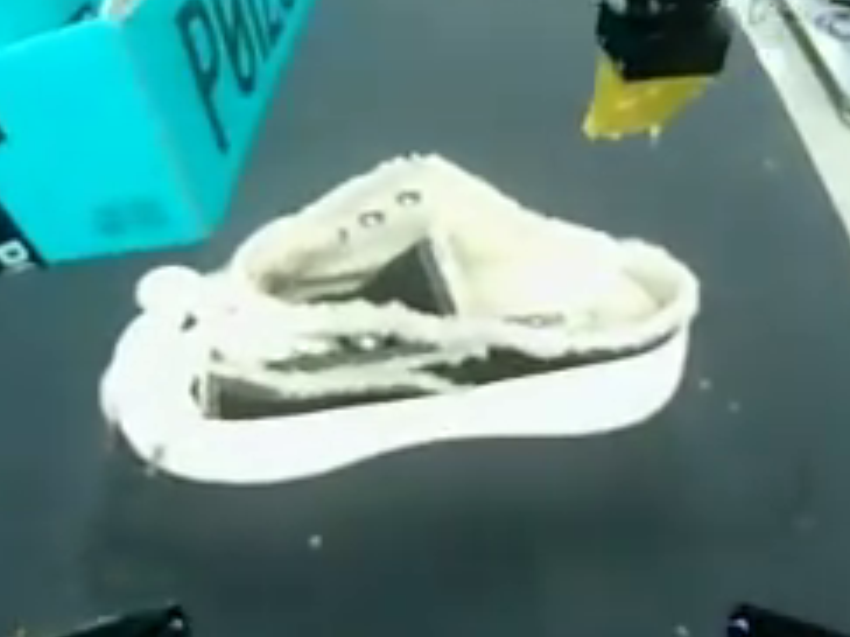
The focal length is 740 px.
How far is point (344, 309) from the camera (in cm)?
25.0
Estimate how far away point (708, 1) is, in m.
0.15
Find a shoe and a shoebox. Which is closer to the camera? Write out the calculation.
Shoe: pixel (390, 358), depth ≈ 26.9 cm
Shoebox: pixel (26, 131), depth ≈ 34.6 cm
Compare the depths: 26.9 < 34.6
Closer: shoe
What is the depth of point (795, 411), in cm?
31.8
